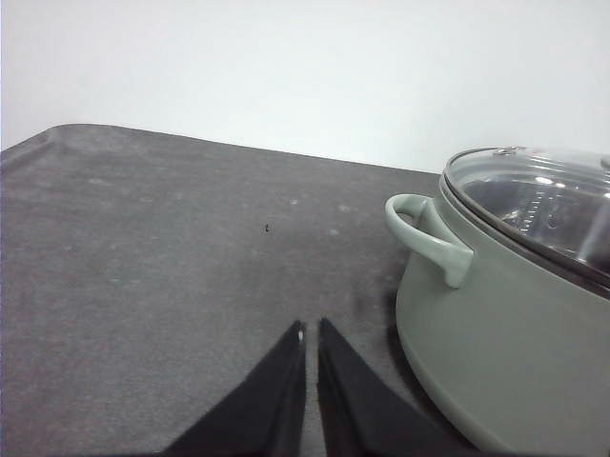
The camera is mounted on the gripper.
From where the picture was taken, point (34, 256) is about 36.9 centimetres away.
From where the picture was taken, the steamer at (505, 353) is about 21.8 centimetres away.
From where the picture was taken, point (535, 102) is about 71.3 centimetres away.
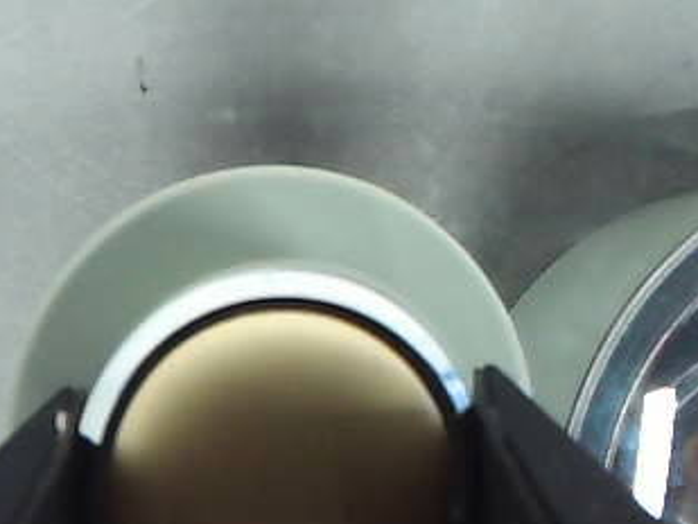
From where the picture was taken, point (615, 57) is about 44.1 centimetres away.
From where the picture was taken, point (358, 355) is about 10.9 centimetres away.
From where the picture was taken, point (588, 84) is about 43.9 centimetres away.
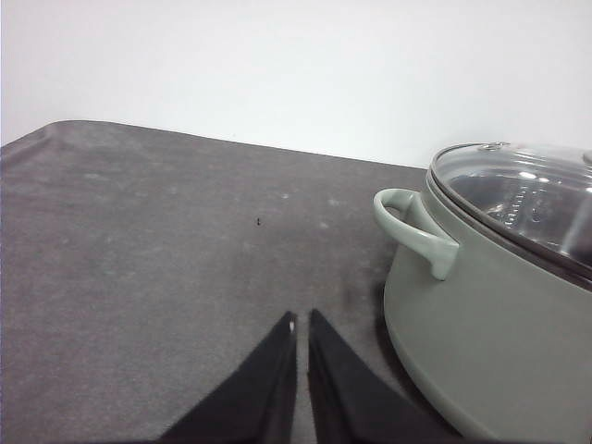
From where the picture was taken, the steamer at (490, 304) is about 21.5 centimetres away.
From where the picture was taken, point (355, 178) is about 67.0 centimetres away.
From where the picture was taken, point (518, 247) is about 20.2 centimetres away.
